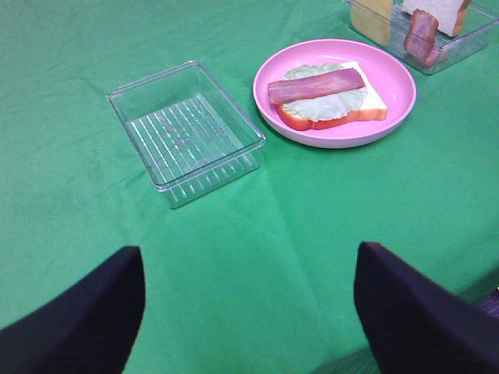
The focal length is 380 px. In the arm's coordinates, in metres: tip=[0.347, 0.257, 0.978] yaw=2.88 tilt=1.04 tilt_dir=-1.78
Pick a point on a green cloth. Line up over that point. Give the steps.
Green cloth: pixel (250, 264)
Going straight down, the gripper lands: below the picture
Gap right in the picture: about -0.009 m
Gap up in the picture: about 0.117 m
Picture right, in the arm's axes = (cos(yaw), sin(yaw)) = (cos(2.88), sin(2.88)) = (-0.966, 0.259)
Picture up, in the arm's axes = (-sin(yaw), cos(yaw)) = (-0.259, -0.966)
Move = gap right * picture right + gap up * picture up = -0.009 * (-0.966, 0.259) + 0.117 * (-0.259, -0.966) = (-0.022, -0.115) m
Goal = tip + move = (0.347, 0.257) + (-0.022, -0.115) = (0.325, 0.142) m
Length of the move = sqrt((-0.022)^2 + (-0.115)^2) = 0.117 m
Lined up before the move (within 0.02 m)? 0.117 >= 0.02, so no
